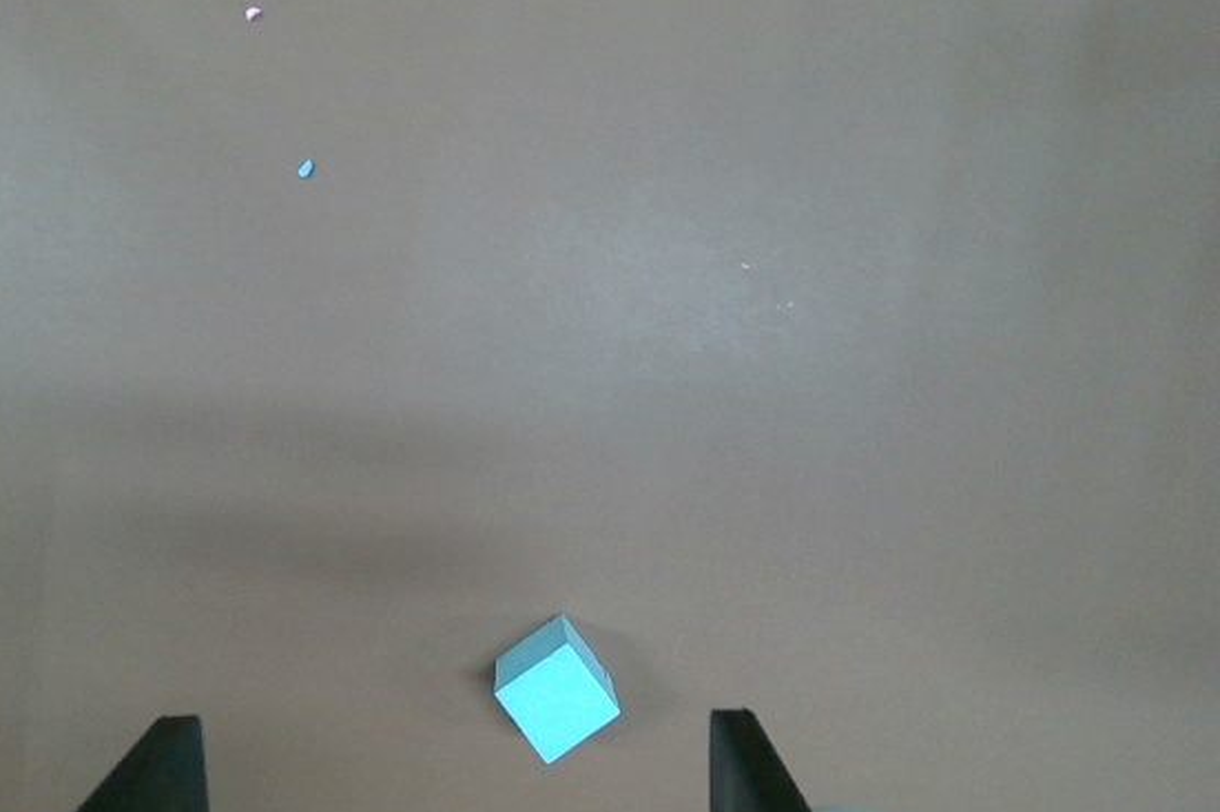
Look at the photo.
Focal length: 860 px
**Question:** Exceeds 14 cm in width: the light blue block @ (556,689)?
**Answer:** no

